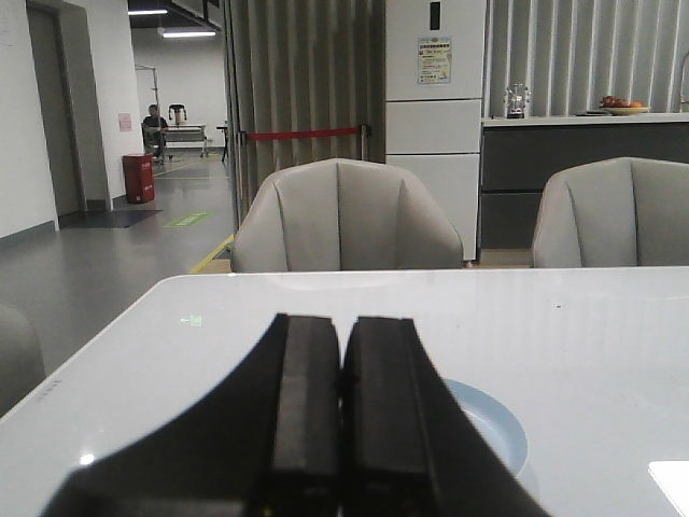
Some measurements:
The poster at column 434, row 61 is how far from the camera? Estimated at 116.3 inches.
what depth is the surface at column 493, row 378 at 21.8 inches.
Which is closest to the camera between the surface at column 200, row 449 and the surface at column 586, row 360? Closer: the surface at column 200, row 449
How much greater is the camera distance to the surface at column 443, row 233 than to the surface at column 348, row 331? by 16.8 inches
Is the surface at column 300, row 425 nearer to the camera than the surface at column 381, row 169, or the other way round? Looks like the surface at column 300, row 425.
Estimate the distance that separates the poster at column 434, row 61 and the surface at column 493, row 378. Just about 105.1 inches.
